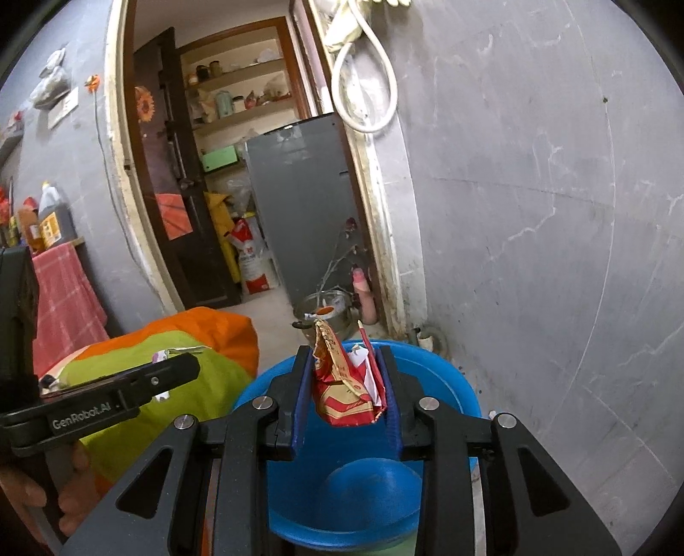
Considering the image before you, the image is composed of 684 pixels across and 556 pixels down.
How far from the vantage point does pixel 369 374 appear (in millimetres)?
99

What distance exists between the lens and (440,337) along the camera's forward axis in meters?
0.86

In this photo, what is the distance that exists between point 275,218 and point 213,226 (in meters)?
0.61

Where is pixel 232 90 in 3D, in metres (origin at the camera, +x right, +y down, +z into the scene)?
(-0.827, -1.505, 1.499)

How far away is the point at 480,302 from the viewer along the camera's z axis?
583 mm

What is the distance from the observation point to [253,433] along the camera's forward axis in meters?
0.06

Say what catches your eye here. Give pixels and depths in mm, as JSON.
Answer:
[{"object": "grey floor", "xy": [274, 318], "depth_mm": 1344}, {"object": "crumpled red wrapper", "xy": [346, 385], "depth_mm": 93}]

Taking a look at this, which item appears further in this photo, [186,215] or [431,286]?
[186,215]

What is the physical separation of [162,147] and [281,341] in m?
1.32

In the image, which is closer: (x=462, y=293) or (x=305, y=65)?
(x=462, y=293)

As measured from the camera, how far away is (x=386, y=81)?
1.940 feet

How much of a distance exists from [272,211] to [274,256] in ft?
0.65

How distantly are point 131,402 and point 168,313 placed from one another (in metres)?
0.79

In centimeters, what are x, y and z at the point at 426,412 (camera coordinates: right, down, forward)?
(2.6, 3.8, 7.0)

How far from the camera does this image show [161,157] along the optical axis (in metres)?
1.15

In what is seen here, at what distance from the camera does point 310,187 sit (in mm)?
1047

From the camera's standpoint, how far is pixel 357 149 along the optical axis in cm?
69.6

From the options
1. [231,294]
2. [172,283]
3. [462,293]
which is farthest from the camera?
[231,294]
